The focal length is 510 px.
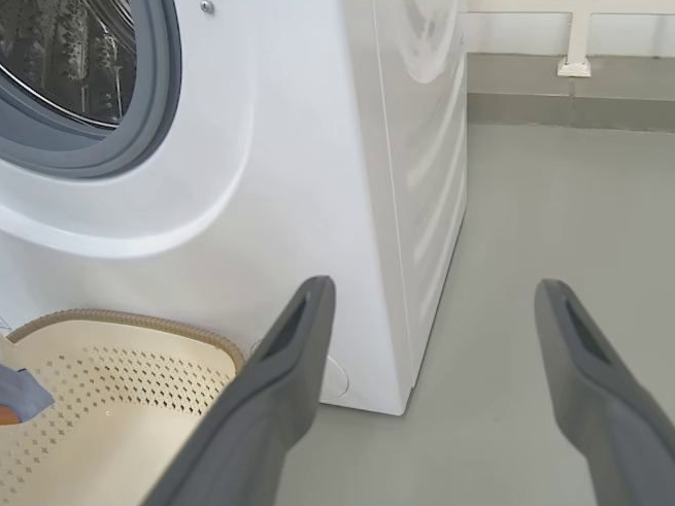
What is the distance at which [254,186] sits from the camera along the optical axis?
0.387 m

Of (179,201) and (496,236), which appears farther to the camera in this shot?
(496,236)

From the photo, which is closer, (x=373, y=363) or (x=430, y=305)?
(x=373, y=363)

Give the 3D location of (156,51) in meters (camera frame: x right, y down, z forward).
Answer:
(-0.123, -0.139, 0.358)

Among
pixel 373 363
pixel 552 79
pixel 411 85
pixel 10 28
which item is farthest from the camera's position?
pixel 552 79

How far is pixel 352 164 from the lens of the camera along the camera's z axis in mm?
342

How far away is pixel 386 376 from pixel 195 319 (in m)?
0.196

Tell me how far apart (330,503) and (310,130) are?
0.359m

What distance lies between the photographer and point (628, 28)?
3.237ft

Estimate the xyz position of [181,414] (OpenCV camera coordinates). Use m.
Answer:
(-0.167, 0.176, 0.604)

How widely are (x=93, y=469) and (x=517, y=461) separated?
443 mm

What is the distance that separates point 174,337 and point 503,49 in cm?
94.5

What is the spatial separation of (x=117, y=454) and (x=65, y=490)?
55 mm

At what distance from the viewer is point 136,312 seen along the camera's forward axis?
559 mm

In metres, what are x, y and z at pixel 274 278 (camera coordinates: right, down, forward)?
(-0.052, 0.021, 0.449)

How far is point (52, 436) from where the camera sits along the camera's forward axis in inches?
24.22

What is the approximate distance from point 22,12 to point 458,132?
1.692ft

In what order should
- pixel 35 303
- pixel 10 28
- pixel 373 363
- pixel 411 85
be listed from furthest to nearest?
pixel 35 303 > pixel 10 28 > pixel 373 363 > pixel 411 85

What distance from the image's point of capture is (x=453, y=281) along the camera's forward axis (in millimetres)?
697

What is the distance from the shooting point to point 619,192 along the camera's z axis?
0.801 metres

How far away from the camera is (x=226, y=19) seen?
322 millimetres

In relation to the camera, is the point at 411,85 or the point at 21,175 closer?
the point at 411,85

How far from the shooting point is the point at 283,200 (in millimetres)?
386
